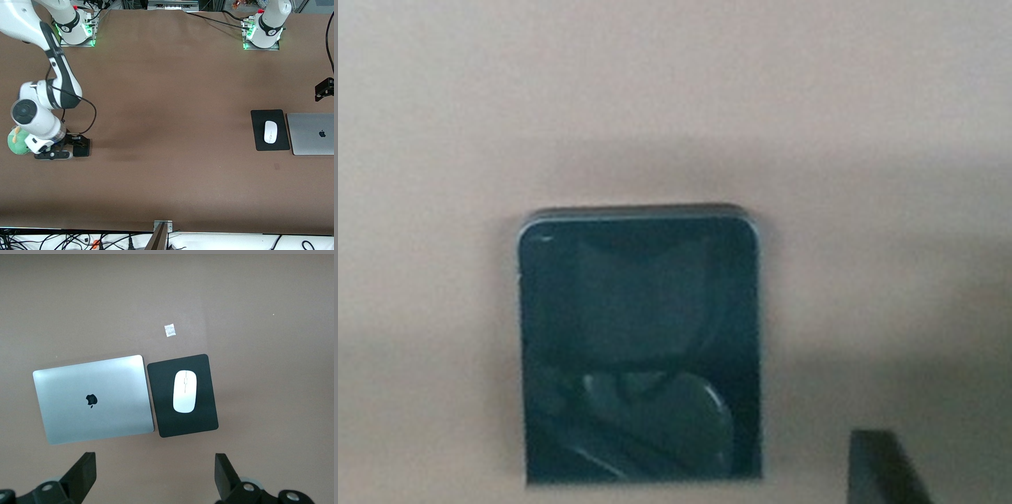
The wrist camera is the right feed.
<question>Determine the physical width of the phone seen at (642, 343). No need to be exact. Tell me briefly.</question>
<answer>Something like 8 cm.</answer>
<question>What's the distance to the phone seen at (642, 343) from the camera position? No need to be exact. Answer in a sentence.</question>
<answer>It's about 28 cm away.</answer>
